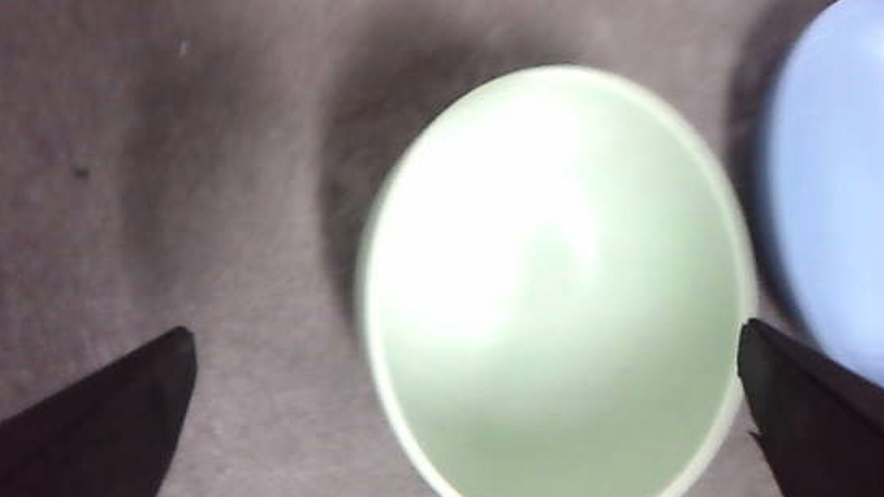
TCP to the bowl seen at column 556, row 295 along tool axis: 13 centimeters.
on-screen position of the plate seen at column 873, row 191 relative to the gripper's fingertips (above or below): Above.
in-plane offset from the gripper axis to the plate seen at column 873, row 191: Right 19 centimeters, down 7 centimeters.
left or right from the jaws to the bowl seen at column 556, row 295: Right.
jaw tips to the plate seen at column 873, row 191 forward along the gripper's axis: 23 centimeters.
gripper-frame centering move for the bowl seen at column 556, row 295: Right 3 centimeters, down 7 centimeters.
